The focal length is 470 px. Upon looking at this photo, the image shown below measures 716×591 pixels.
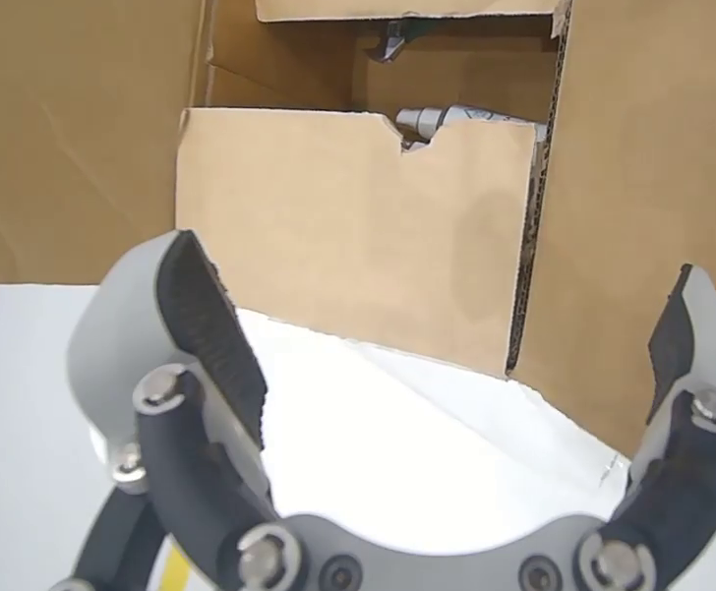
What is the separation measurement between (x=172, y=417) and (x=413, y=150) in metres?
0.183

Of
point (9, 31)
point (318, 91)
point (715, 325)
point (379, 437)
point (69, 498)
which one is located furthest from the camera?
point (69, 498)

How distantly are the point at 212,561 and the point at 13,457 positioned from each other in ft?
8.360

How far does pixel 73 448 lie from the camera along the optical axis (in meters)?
1.890

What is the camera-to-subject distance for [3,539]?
2245mm

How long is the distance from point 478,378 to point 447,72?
0.860 ft

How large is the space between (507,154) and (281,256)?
0.145 meters

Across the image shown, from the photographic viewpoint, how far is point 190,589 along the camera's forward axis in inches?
62.53

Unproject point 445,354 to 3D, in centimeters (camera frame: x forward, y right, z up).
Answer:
(23.6, 4.3, -3.0)

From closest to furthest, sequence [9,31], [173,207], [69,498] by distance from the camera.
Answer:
1. [9,31]
2. [173,207]
3. [69,498]

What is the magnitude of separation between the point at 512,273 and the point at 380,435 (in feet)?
0.934

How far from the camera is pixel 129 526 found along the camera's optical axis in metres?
0.084

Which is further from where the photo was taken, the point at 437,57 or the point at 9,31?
the point at 437,57

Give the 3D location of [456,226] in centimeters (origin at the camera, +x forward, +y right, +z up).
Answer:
(22.1, 4.7, 3.3)

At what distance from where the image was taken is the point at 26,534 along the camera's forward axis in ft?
6.974

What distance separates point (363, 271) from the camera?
25.5 centimetres

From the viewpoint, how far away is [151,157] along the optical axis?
0.316 metres

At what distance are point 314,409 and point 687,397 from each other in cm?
43.8

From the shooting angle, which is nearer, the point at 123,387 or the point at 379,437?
the point at 123,387

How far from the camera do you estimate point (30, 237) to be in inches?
11.76

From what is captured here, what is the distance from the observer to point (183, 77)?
308 millimetres

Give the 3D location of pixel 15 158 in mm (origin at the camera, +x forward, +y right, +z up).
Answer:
(280, -189, 76)

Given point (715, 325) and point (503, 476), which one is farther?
point (503, 476)
